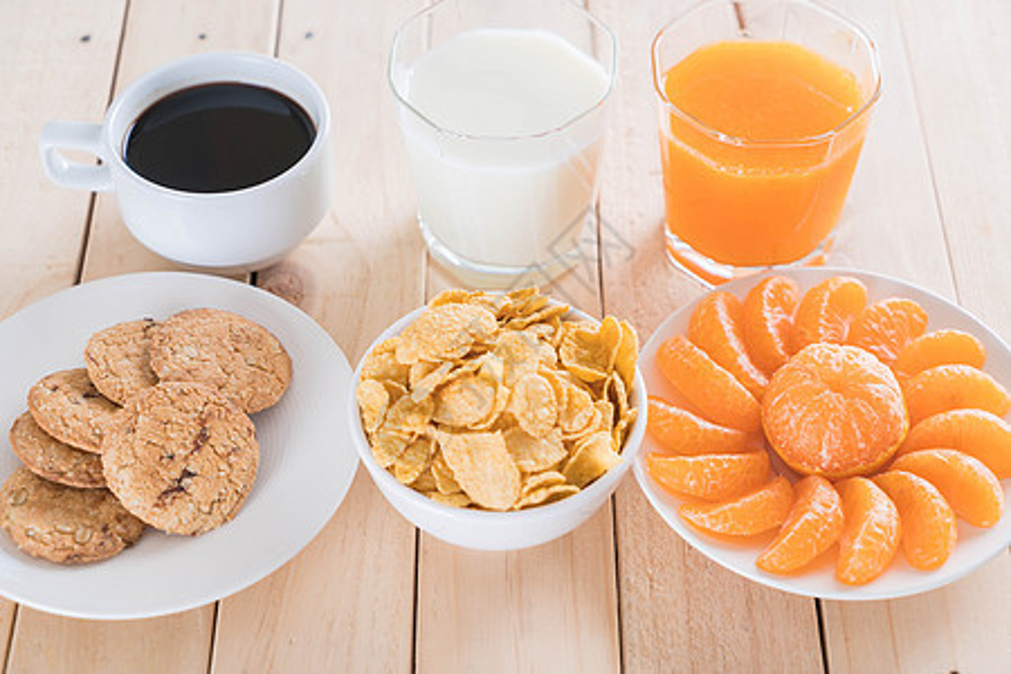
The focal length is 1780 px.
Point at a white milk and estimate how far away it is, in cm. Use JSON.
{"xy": [504, 144], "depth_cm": 72.7}
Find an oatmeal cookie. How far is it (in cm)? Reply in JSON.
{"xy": [180, 457], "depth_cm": 66.6}
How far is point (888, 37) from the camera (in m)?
0.907
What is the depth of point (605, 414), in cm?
66.1
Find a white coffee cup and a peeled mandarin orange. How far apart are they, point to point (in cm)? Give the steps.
White coffee cup: pixel (203, 214), depth ≈ 73.8 cm
Peeled mandarin orange: pixel (834, 412), depth ≈ 68.0 cm
Offset across the image ≈ 26.3 cm
Depth offset = 73.8 - 68.0 = 5.8 cm
Straight-line distance = √(offset across the image² + depth offset²) = √(26.3² + 5.8²) = 26.9 cm
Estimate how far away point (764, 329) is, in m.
0.723
